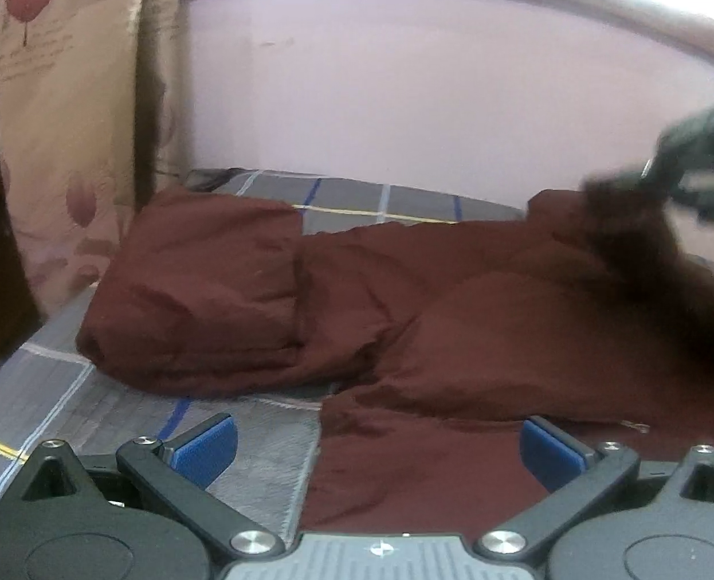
Could you check which is nearer to the camera, the spot at pixel (670, 504) or the spot at pixel (541, 132)? The spot at pixel (670, 504)
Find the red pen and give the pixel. Not found
Point to the wall. (385, 94)
